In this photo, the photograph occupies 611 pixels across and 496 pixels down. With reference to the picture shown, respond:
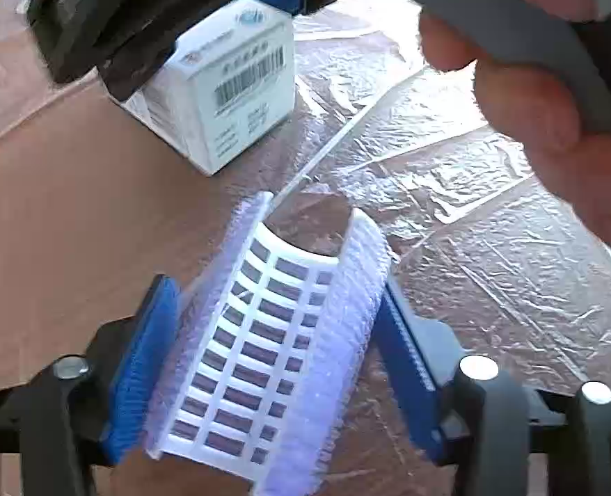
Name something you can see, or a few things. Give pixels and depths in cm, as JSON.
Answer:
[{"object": "roller", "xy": [276, 350], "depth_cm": 9.1}]

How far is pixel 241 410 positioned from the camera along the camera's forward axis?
0.084m

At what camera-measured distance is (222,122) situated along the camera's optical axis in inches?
5.26

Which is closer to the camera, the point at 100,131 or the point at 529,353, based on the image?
the point at 529,353

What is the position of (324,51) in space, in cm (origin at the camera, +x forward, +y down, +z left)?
(18.4, -9.0, -1.0)

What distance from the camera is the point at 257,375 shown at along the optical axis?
88 mm

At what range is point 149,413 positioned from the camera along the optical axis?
0.271 ft

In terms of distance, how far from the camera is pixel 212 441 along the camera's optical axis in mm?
81

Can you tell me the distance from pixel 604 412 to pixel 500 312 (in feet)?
0.221

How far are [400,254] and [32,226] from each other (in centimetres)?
13.6

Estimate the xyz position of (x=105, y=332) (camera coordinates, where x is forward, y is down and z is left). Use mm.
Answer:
(87, 20, 44)

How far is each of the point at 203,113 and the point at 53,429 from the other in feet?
0.326

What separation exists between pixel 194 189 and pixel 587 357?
0.151m

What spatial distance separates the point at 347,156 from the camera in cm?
15.5

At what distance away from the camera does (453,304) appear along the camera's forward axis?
0.425ft

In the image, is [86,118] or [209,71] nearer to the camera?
[209,71]

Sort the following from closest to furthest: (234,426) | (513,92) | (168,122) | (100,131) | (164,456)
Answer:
(513,92), (234,426), (164,456), (168,122), (100,131)

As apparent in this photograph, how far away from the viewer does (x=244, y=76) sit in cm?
12.7
